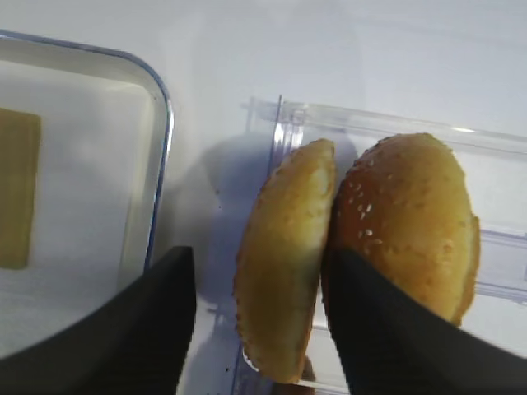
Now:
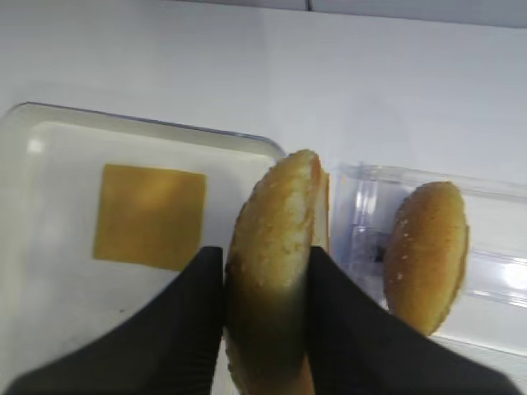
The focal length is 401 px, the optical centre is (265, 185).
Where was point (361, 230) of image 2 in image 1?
hidden
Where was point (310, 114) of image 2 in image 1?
[209, 20]
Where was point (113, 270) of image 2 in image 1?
out of view
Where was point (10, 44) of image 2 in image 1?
out of view
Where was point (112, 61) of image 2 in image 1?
out of view
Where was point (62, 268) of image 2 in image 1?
out of view
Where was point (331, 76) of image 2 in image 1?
out of view
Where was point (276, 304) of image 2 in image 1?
moved
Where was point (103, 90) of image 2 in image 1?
out of view
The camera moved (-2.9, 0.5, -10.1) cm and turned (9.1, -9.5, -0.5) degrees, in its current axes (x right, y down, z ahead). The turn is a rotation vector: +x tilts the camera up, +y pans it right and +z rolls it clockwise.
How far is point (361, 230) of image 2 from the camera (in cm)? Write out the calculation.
Same point in image 1: hidden, so can't triangulate
Depth by eye ≈ 31.2 cm
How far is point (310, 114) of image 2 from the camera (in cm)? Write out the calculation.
Same point in image 1: (209, 20)
Lens distortion: small
Without the rotation = (209, 20) rotated by (-9.1, 9.5, 0.5) degrees = (278, 91)
Parallax in x = 278 - 310 = -32 px
Pixels from centre = 278 - 265 = 13 px
Depth = (focal length * move right - pixels from centre * move ahead) / parallax = (401 * (-2.9) - 13 * (-10.1)) / (-32) = (-1162.9 - (-131.3)) / (-32) = -1031.6 / (-32) = 32.2 cm
